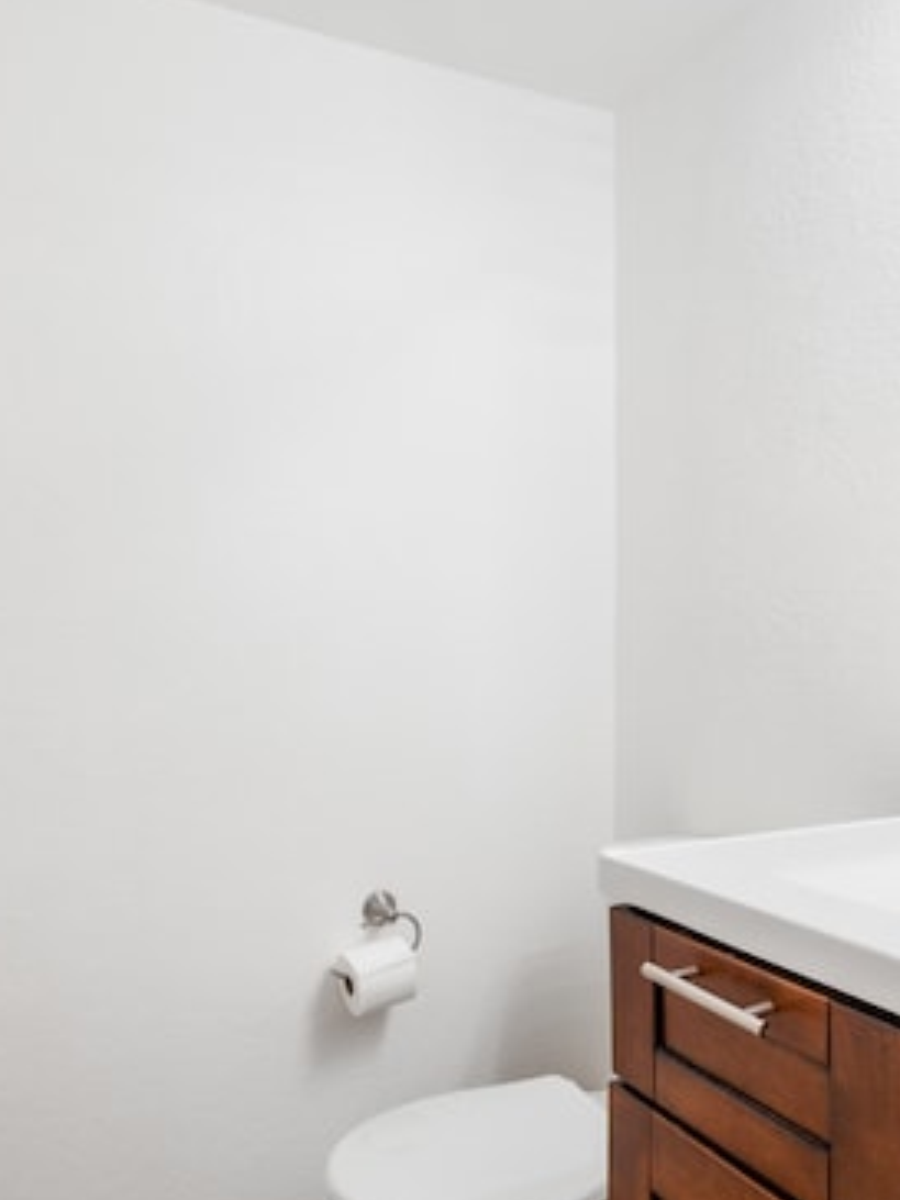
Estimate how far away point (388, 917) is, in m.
1.853
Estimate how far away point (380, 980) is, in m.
1.768
